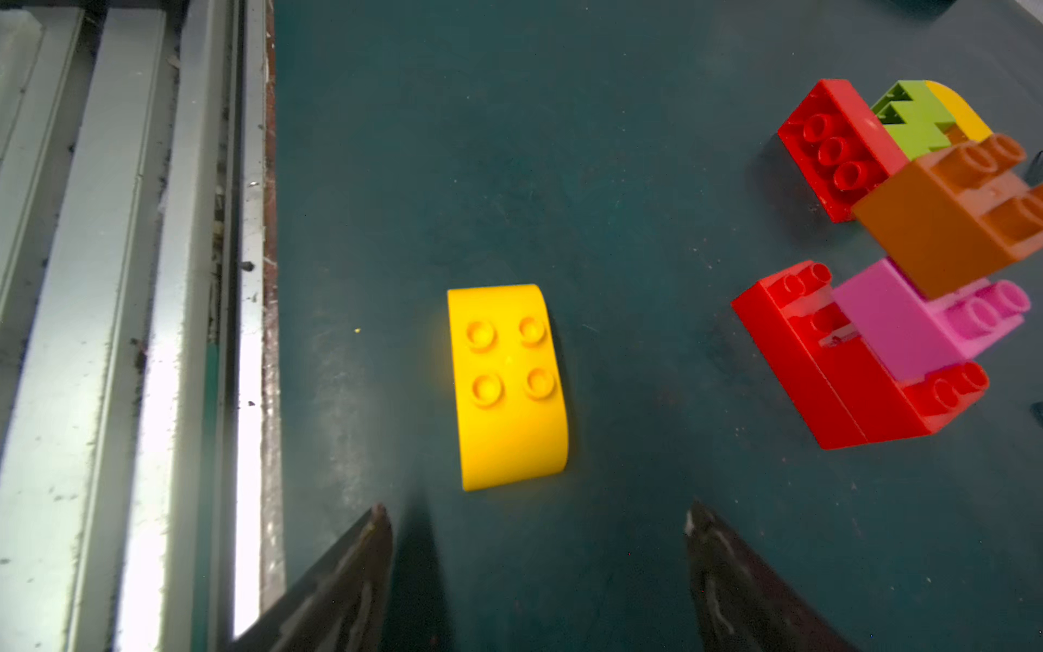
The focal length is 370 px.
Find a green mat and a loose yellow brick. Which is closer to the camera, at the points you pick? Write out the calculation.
Green mat: pixel (619, 169), depth ≈ 18.3 cm
Loose yellow brick: pixel (508, 382), depth ≈ 10.9 cm
Depths: 10.9 < 18.3
Answer: loose yellow brick
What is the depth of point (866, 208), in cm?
10.7
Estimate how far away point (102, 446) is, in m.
0.101
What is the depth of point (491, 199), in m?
0.160
